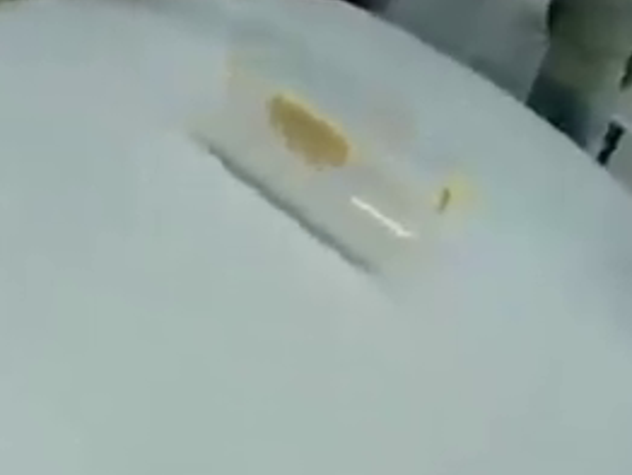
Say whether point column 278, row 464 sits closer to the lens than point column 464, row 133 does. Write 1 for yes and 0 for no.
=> 1
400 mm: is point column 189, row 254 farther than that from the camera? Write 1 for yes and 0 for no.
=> 0
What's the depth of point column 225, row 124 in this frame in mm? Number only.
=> 390
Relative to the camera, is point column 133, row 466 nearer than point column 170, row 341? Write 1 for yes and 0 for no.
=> 1
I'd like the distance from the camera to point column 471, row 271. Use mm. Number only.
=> 392
